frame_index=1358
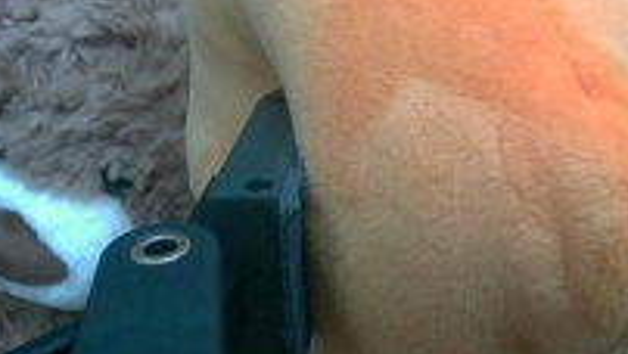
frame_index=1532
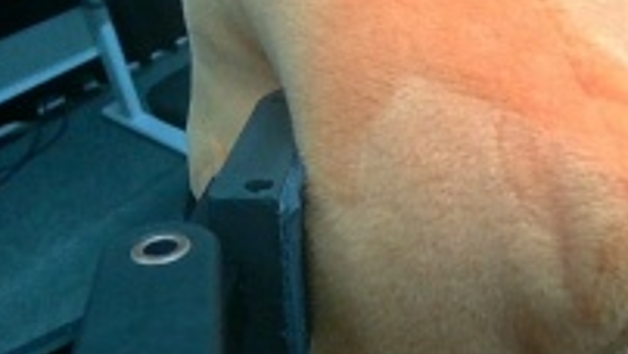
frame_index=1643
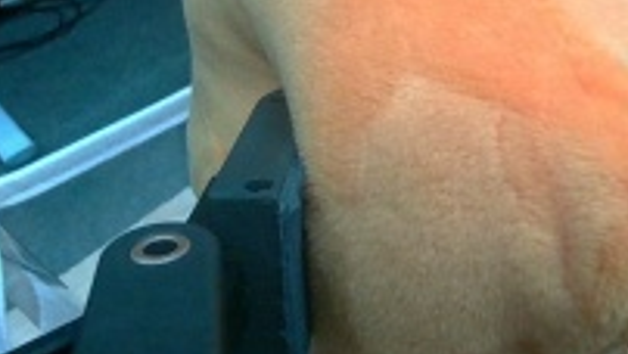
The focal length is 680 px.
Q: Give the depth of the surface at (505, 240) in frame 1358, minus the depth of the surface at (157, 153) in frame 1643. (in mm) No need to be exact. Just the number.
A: -164
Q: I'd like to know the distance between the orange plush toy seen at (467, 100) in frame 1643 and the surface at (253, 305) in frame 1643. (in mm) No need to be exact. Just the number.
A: 35
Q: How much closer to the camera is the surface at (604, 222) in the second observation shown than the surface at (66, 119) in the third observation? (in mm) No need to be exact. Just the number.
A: 1541
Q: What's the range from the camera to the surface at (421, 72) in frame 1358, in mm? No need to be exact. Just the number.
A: 78
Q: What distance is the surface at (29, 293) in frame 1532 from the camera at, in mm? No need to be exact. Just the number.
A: 1583
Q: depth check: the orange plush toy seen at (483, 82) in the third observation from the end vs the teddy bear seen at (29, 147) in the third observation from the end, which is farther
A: teddy bear
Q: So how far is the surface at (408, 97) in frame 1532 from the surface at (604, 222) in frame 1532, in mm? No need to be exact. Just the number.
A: 26
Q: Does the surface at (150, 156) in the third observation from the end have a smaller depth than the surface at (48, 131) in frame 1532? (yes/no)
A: Yes
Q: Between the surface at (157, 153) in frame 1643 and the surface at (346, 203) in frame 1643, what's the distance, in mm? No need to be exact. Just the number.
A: 167
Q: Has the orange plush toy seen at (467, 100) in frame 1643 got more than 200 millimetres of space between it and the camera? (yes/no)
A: No
